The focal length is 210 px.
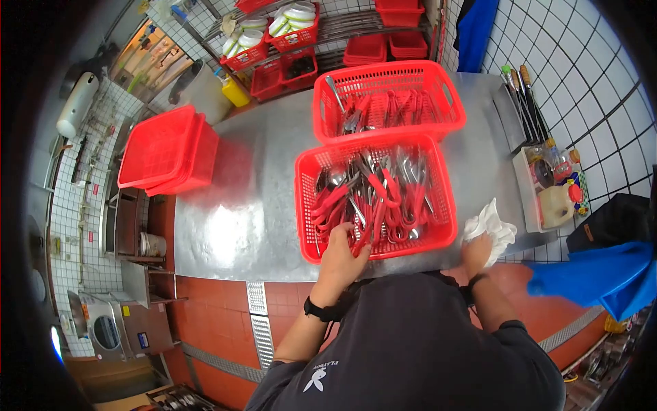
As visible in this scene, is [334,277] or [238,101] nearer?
[334,277]

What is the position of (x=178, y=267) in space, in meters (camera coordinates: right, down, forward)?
(-0.897, 0.292, 0.822)

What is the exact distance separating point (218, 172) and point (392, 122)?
781mm

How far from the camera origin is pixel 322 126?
2.034 ft

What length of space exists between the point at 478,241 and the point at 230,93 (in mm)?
2349

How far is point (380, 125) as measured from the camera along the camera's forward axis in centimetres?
72.9

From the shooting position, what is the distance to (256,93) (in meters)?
1.82

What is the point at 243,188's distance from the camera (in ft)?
2.62

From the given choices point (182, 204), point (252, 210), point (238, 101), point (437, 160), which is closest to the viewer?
point (437, 160)

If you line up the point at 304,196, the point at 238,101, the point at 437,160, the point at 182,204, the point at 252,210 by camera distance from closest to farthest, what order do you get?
the point at 437,160, the point at 304,196, the point at 252,210, the point at 182,204, the point at 238,101

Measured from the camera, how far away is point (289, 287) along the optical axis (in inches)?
57.65

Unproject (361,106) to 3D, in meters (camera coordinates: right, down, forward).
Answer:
(0.052, -0.381, 0.690)

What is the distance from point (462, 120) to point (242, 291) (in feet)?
6.40

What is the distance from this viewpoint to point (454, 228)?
0.51 meters

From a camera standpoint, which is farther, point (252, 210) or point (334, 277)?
point (252, 210)

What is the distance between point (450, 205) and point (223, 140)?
1.00 metres

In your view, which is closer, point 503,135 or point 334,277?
point 334,277

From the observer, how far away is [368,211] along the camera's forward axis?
0.57m

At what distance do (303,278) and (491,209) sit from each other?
0.69m

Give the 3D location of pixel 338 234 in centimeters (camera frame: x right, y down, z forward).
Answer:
(-1.6, 4.4, 41.4)

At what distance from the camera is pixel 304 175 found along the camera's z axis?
2.093ft

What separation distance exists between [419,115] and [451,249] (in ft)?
1.62

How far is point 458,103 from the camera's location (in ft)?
1.74
